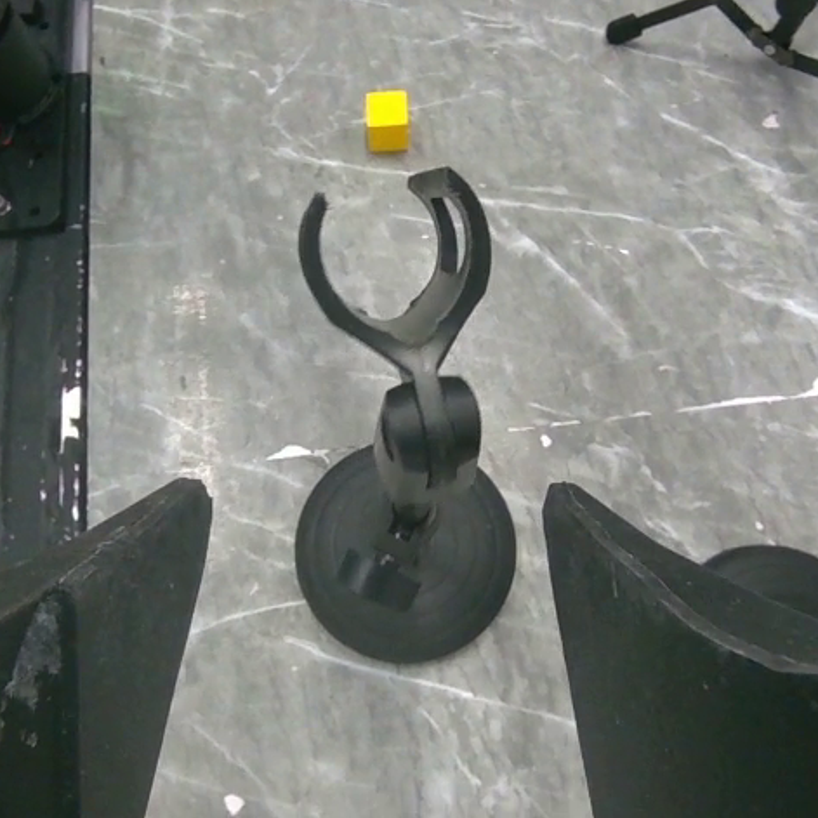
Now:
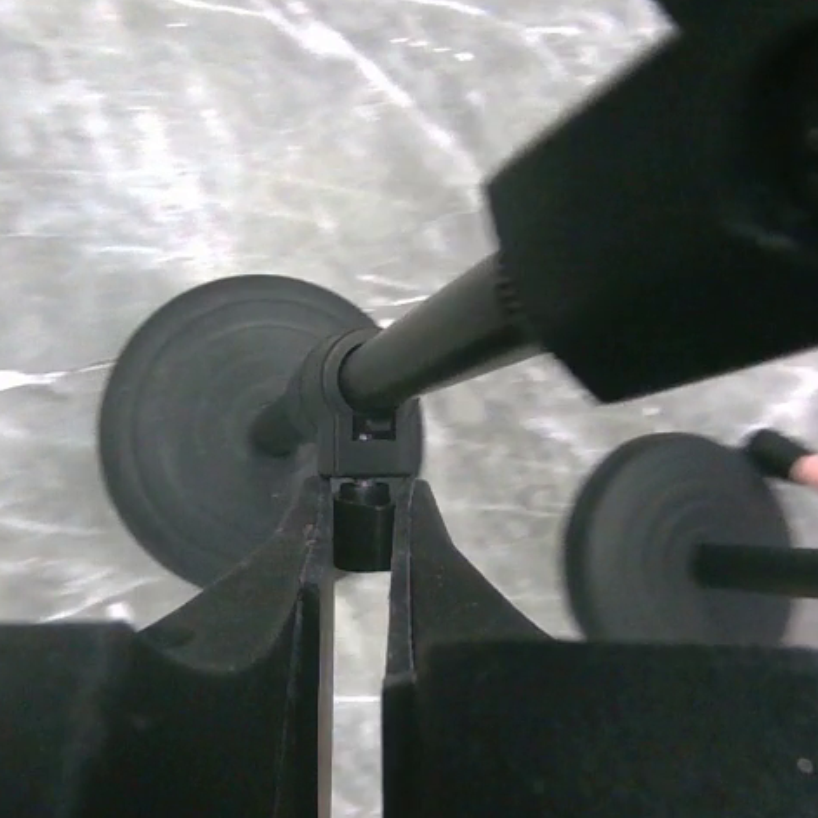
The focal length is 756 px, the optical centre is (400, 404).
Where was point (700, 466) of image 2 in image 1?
[798, 574]
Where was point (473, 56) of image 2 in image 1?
[631, 251]
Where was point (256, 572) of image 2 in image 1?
on the gripper
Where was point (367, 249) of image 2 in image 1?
[536, 385]
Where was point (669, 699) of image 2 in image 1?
on the gripper
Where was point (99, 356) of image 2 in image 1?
[353, 442]
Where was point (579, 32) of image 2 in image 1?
[723, 230]
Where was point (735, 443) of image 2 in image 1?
out of view
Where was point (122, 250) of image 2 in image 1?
[375, 378]
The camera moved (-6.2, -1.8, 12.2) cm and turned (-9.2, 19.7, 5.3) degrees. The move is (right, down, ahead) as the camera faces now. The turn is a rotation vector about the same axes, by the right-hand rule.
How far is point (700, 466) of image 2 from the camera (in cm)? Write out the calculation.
Match in image 1: (798, 574)
Lens distortion: small
With the camera's turn undone = (798, 574) rotated by (9.2, -19.7, -5.3) degrees = (510, 416)
Parallax in x = 510 - 700 = -190 px
Pixels from centre = 510 - 400 = 110 px
Depth = (focal length * move right - pixels from centre * move ahead) / parallax = (756 * (-6.2) - 110 * 12.2) / (-190) = (-4687.2 - 1342) / (-190) = -6029.2 / (-190) = 31.7 cm
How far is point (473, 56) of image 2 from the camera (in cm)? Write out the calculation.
Match in image 1: (631, 251)
Lens distortion: small
With the camera's turn undone = (631, 251) rotated by (9.2, -19.7, -5.3) degrees = (348, 118)
Parallax in x = 348 - 473 = -125 px
Pixels from centre = 348 - 400 = -52 px
Depth = (focal length * move right - pixels from centre * move ahead) / parallax = (756 * (-6.2) - (-52) * 12.2) / (-125) = (-4687.2 - (-634.4)) / (-125) = -4052.8 / (-125) = 32.4 cm
